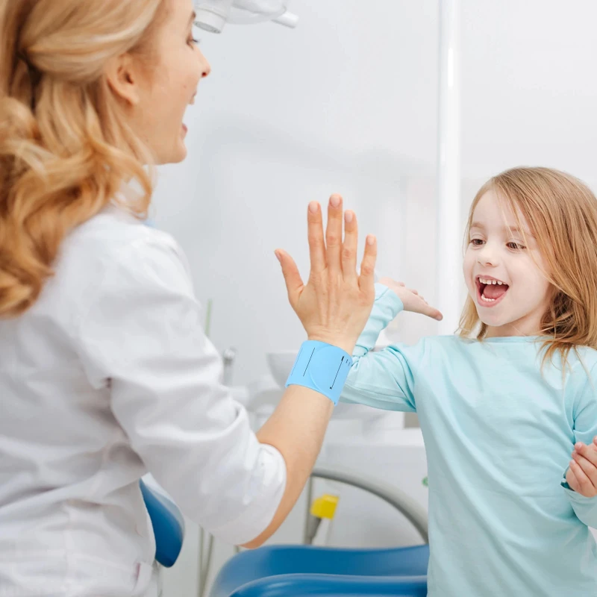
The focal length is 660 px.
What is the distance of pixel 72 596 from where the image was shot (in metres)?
0.61

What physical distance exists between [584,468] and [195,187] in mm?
1658

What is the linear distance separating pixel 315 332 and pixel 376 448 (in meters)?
0.78

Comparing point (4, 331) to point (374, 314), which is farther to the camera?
point (374, 314)

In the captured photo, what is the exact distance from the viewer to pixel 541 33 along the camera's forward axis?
6.27 ft

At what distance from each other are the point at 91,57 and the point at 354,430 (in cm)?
147

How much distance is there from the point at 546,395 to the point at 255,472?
558mm

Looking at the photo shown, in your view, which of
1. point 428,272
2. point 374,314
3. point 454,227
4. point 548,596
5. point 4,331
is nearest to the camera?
point 4,331

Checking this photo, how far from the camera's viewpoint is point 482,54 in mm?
1968

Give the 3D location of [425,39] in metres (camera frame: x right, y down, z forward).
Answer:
(0.40, -0.81, 2.06)

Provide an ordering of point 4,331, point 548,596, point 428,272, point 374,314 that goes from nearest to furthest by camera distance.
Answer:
point 4,331
point 548,596
point 374,314
point 428,272

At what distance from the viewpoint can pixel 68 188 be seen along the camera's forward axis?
634 millimetres

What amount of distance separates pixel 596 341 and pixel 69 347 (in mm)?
856

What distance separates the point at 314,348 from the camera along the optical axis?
802 millimetres

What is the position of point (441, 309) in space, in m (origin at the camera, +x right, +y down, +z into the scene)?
(0.32, 0.02, 1.47)

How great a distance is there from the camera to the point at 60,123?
25.5 inches

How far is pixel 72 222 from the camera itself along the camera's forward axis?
619 millimetres

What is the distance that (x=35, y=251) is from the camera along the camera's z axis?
0.61 meters

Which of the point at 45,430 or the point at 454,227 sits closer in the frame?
the point at 45,430

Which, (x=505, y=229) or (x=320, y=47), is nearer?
(x=505, y=229)

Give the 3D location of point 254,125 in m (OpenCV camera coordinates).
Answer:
(-0.15, -0.59, 2.25)

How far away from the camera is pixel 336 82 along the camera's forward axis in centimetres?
217

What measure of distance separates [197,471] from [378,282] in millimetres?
704
